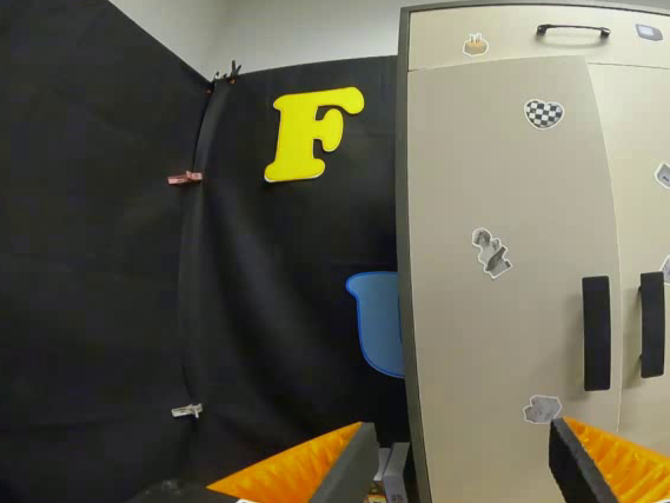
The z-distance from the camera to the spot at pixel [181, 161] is 1.049 m.
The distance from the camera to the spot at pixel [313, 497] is 0.090 m.
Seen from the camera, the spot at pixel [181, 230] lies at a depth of 1.041 m.
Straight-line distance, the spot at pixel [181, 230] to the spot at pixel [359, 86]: 0.710 m.
